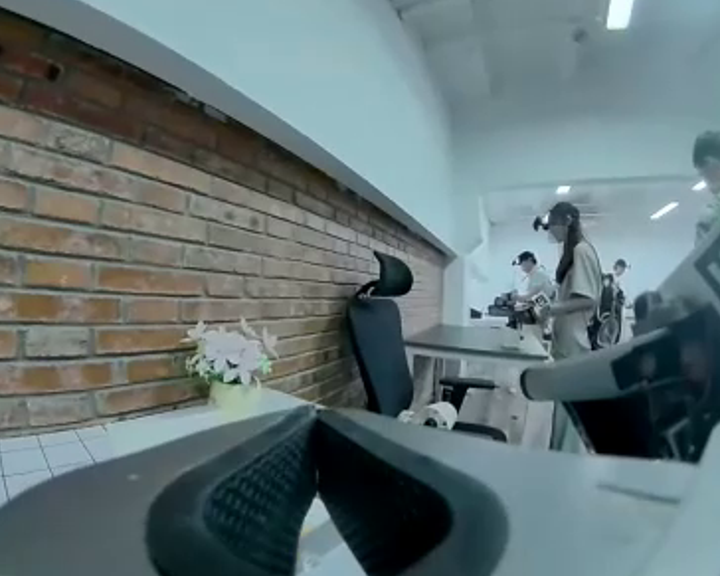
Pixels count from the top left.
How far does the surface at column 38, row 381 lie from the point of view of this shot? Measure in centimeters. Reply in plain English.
Relative to the camera, the surface at column 38, row 381 sits at a depth of 31.1 centimeters.
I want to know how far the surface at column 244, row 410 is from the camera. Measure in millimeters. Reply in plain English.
From where the picture was taken, the surface at column 244, row 410 is about 556 millimeters away.
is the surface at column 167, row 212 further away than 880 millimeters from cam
no
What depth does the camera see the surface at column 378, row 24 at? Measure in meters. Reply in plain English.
The surface at column 378, row 24 sits 1.220 meters from the camera.
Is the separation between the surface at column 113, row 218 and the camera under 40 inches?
yes
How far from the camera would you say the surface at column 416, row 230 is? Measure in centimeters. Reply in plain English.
The range from the camera to the surface at column 416, row 230 is 187.6 centimeters.
